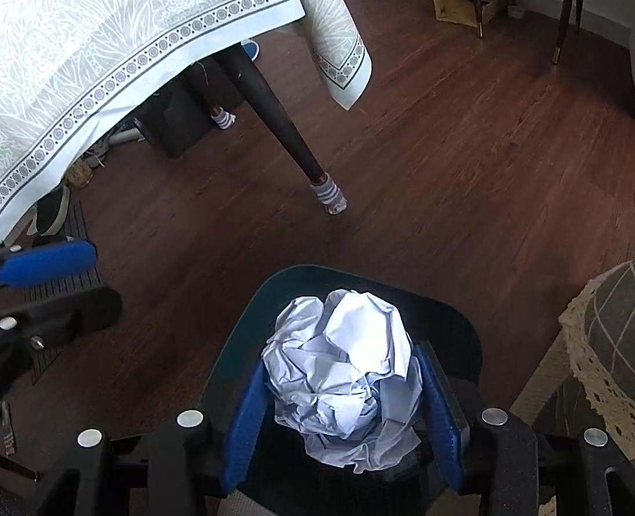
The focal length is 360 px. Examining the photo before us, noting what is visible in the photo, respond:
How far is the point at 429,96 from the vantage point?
872 millimetres

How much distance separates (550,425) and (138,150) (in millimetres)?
1395

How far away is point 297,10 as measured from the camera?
1.040 feet

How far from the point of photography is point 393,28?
1158 millimetres

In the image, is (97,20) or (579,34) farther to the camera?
(579,34)

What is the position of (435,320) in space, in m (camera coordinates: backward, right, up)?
(-0.300, 0.105, -0.056)

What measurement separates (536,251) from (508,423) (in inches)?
24.53

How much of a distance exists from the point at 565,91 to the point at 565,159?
320 millimetres

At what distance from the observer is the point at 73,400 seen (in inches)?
27.07

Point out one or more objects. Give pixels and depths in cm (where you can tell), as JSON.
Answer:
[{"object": "tablecloth-draped table", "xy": [54, 41]}, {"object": "crumpled white paper ball", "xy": [349, 377], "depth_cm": 9.3}]

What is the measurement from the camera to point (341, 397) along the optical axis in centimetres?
9.1

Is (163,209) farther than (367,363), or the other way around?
(163,209)

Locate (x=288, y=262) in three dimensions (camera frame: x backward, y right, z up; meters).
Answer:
(-0.710, -0.058, -0.008)

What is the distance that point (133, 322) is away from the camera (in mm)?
750

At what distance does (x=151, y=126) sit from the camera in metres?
0.913

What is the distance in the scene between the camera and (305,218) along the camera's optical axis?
75.6 cm

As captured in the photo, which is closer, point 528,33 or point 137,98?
point 137,98

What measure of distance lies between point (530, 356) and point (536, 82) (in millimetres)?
810
